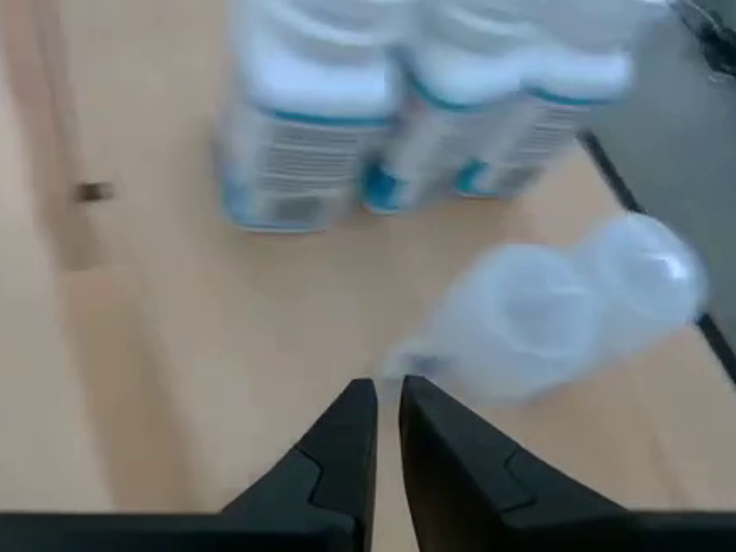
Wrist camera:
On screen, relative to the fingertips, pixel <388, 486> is lower.
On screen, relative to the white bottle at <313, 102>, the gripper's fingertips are lower.
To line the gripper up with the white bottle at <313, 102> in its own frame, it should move 1.5 centimetres left and 5.6 centimetres up.
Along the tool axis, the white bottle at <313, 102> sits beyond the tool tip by 4.0 centimetres.
